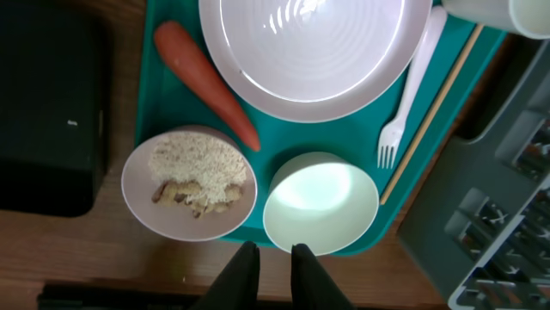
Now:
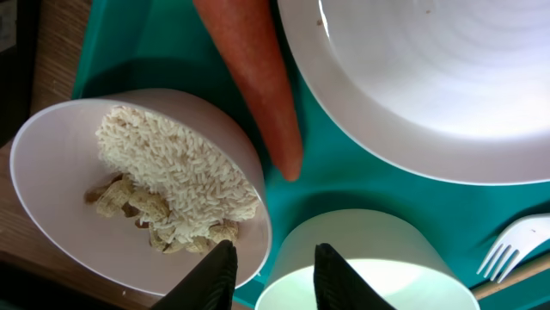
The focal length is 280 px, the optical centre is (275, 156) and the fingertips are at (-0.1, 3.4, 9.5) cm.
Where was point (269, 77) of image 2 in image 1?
[227, 102]
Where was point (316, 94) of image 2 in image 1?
[250, 103]
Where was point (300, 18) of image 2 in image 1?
[231, 73]
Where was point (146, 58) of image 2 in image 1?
[165, 116]
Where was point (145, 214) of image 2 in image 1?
[188, 195]
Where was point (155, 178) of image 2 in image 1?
[188, 173]
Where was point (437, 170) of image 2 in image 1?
[329, 115]
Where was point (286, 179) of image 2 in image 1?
[254, 151]
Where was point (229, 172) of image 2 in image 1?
[224, 157]
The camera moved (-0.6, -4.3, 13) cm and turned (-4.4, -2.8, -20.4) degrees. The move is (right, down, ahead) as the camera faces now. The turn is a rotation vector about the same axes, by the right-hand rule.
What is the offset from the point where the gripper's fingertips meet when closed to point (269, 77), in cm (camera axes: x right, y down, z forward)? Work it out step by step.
Match in image 1: (227, 102)
Lens distortion: small
Corrected for the turn = (227, 102) rotated by (4.4, 2.8, 20.4) degrees = (266, 69)
Parallax in y = 69 − 77 = -8 px, too small to triangulate
Depth ≈ 11.2 cm
Right of the camera = (x − centre x) × depth / focal length = (269 − 275) × 11.2 / 280 = -0.2 cm
Down from the camera = (y − centre y) × depth / focal length = (77 − 156) × 11.2 / 280 = -3.2 cm
Offset = (right, down, depth) − fingertips = (-0.2, -3.2, 11.2) − (-0.1, 3.4, 9.5) = (-0.1, -6.6, 1.7) cm
Between the fingers? no
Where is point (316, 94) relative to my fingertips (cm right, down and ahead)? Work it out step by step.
Match in image 1: (250, 103)
Lens distortion: small
Corrected for the turn = (250, 103) rotated by (4.4, 2.8, 20.4) degrees = (287, 78)
Parallax in x = 287 − 316 = -29 px
Pixels from centre = 287 − 275 = 12 px
Depth = (focal length × move right − pixels from centre × move ahead) / parallax = (280 × (-0.6) − 12 × 13) / (-29) = (-168 − 156) / (-29) = -324 / (-29) = 11.2 cm
Right of the camera = (x − centre x) × depth / focal length = (316 − 275) × 11.2 / 280 = 1.6 cm
Down from the camera = (y − centre y) × depth / focal length = (94 − 156) × 11.2 / 280 = -2.5 cm
Offset = (right, down, depth) − fingertips = (1.6, -2.5, 11.2) − (-0.1, 3.4, 9.5) = (1.7, -5.9, 1.7) cm
Between the fingers? no
